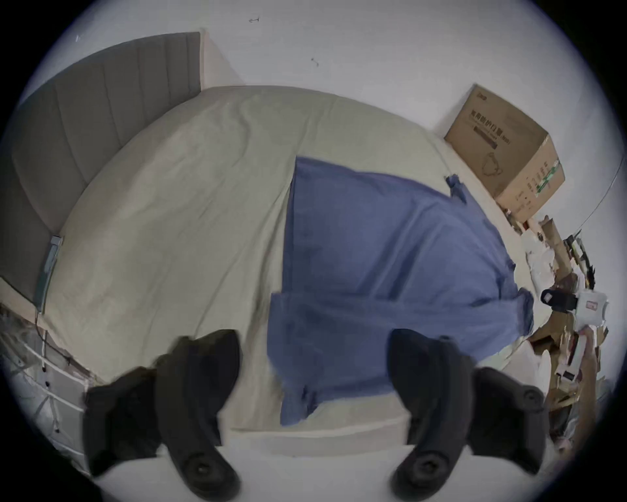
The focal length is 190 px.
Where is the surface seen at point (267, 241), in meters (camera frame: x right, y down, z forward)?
(-0.057, -0.013, 0.223)

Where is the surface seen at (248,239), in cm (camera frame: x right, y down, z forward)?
(-8.0, -1.5, 21.9)

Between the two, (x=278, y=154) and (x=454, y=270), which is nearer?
(x=454, y=270)

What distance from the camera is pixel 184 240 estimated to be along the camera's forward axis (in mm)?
199

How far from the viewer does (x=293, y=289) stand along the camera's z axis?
201 millimetres

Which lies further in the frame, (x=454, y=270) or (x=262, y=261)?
(x=454, y=270)

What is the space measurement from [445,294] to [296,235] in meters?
0.245

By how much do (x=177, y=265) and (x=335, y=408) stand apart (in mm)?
237

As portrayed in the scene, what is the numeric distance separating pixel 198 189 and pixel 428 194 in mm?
455

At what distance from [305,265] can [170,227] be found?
0.191 m

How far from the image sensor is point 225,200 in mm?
242

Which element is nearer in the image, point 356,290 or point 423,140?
point 356,290

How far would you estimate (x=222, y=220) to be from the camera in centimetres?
22.5

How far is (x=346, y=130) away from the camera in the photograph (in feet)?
1.474

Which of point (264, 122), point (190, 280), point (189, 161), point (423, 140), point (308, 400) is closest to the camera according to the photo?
point (308, 400)

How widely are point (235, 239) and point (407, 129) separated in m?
0.872

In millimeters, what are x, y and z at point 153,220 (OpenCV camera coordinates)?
(-231, -46, 200)

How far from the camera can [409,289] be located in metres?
0.229

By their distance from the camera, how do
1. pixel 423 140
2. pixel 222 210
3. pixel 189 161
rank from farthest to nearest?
1. pixel 423 140
2. pixel 189 161
3. pixel 222 210

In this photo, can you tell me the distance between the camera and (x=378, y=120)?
60.6 cm

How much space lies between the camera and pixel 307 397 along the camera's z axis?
0.482 ft

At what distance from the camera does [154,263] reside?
0.570ft

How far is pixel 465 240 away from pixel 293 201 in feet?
1.205
